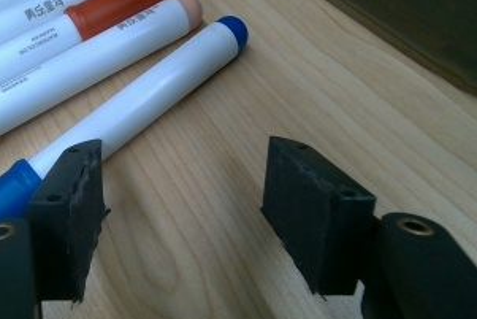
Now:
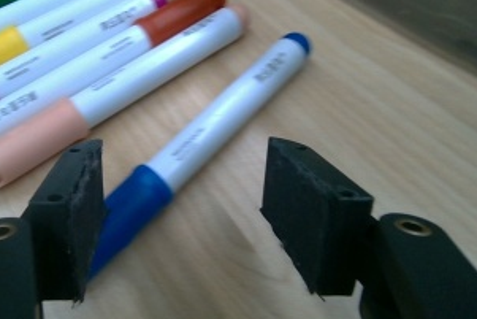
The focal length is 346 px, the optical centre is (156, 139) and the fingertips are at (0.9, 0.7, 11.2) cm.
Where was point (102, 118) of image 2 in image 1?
[14, 124]
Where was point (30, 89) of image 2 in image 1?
out of view
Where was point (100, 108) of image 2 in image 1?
[10, 113]
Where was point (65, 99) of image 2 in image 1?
out of view
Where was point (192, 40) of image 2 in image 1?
[127, 34]
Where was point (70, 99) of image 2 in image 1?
out of view
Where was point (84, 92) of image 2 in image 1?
out of view
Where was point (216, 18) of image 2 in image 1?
[159, 8]
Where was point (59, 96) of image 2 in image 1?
out of view
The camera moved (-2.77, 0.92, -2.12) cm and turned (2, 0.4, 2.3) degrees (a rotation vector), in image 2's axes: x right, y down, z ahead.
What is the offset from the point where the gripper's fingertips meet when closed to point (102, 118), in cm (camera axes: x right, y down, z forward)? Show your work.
Same point in image 1: (14, 124)
Lens distortion: small
Without the rotation = (14, 124) rotated by (-2, -0.4, -2.3) degrees = (11, 142)
Disparity in x = 11 - 102 = -91 px
Pixels from centre = 11 - 156 = -145 px
Depth = (focal length * move right - pixels from centre * move ahead) / disparity = (346 * (-2.77) - (-145) * (-2.12)) / (-91) = (-958.42 - 307.4) / (-91) = -1265.82 / (-91) = 13.9 cm
Right of the camera = (x - centre x) * depth / focal length = (102 - 156) * 13.9 / 346 = -2.2 cm
Down from the camera = (y - centre y) * depth / focal length = (118 - 139) * 13.9 / 346 = -0.8 cm
From the fingertips = (right, down, depth) - fingertips = (-2.2, -0.8, 13.9) - (0.9, 0.7, 11.2) = (-3.1, -1.5, 2.7) cm
Between the fingers? no
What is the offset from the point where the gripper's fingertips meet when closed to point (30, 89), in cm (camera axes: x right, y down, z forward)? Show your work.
Same point in image 1: out of view, so can't triangulate
Depth ≈ 13.6 cm
Right of the camera = (x - centre x) * depth / focal length = (30 - 156) * 13.6 / 346 = -5.0 cm
Down from the camera = (y - centre y) * depth / focal length = (89 - 139) * 13.6 / 346 = -2.0 cm
From the fingertips = (right, down, depth) - fingertips = (-5.0, -2.0, 13.6) - (0.9, 0.7, 11.2) = (-5.9, -2.7, 2.4) cm
Between the fingers? no
